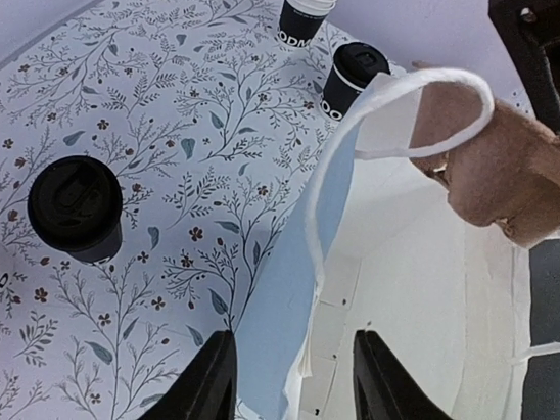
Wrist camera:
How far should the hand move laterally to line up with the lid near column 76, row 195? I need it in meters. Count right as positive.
-0.184
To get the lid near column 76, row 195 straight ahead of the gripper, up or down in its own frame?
down
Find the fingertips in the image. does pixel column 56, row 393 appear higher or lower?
lower
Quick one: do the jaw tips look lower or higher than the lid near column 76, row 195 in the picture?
lower
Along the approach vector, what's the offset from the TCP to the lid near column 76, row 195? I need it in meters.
0.156
